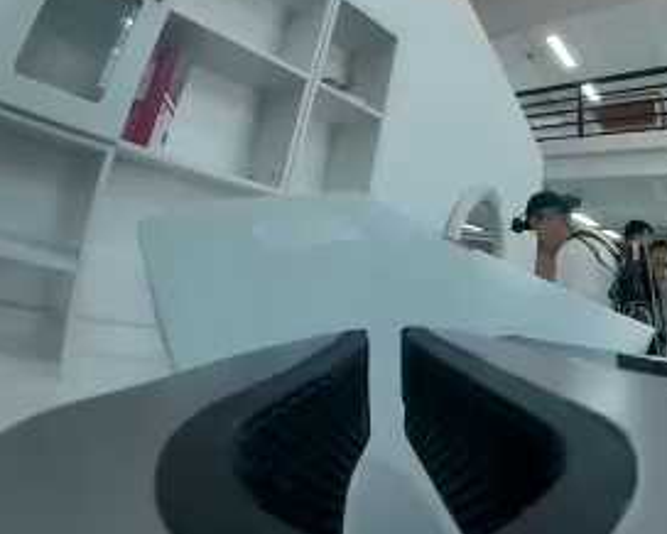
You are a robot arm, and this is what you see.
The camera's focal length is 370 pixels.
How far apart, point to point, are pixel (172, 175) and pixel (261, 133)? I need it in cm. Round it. 28 cm.
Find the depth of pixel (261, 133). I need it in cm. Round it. 105 cm.
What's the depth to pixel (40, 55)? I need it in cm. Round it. 54 cm.
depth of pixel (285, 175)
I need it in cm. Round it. 92 cm.
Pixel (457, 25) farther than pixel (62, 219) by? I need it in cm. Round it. 78 cm.
